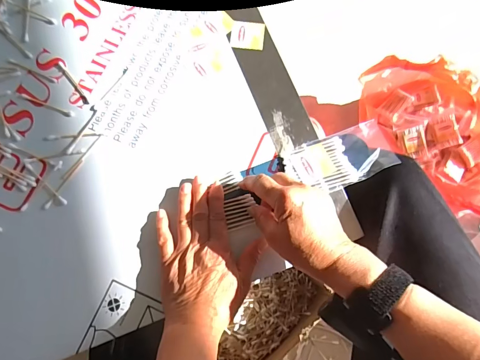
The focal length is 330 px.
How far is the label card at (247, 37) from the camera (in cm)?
44.7
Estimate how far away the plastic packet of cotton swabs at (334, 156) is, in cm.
40.3
